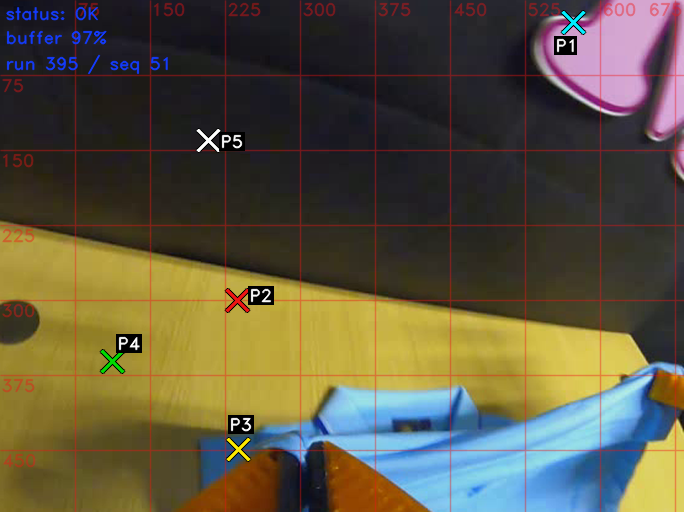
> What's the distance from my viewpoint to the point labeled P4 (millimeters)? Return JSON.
{"estimate_mm": 288}
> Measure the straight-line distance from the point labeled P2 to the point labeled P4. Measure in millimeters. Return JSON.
{"estimate_mm": 148}
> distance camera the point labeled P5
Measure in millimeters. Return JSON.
{"estimate_mm": 246}
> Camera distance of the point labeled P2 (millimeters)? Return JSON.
{"estimate_mm": 397}
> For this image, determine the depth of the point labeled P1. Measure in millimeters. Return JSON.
{"estimate_mm": 162}
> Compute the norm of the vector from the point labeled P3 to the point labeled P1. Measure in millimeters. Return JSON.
{"estimate_mm": 402}
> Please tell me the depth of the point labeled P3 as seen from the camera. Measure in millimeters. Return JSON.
{"estimate_mm": 263}
